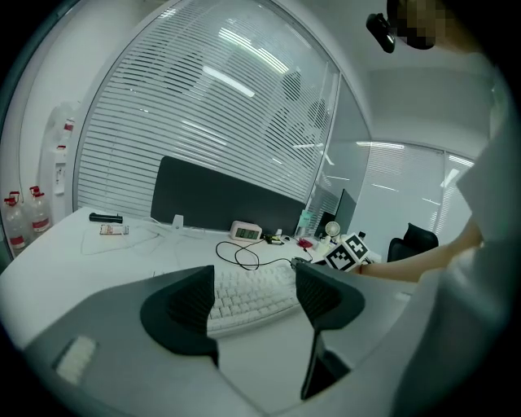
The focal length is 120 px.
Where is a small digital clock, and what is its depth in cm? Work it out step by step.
Position in the image: (247, 232)
Edge pixels: (231, 229), (260, 235)
Span in the image = √((260 - 231)² + (235 - 229)²) = 30 px
Real span ≈ 13.7 cm
Distance = focal length × real span / span in the image = 120 × 13.7 / 30 = 54.8 cm
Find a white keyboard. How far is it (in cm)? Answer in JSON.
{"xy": [250, 299], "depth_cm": 22.4}
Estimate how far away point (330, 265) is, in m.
0.252
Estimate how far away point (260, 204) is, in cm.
59.4
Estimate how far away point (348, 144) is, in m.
1.012
